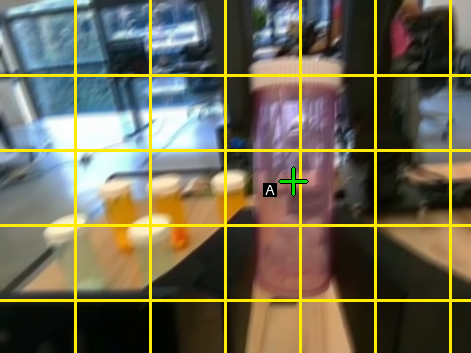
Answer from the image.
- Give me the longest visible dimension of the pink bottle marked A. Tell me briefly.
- It measures roughly 6.2 cm.
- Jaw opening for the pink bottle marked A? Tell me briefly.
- roughly 2.1 cm
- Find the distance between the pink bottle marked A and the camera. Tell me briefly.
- 8.8 cm or so.
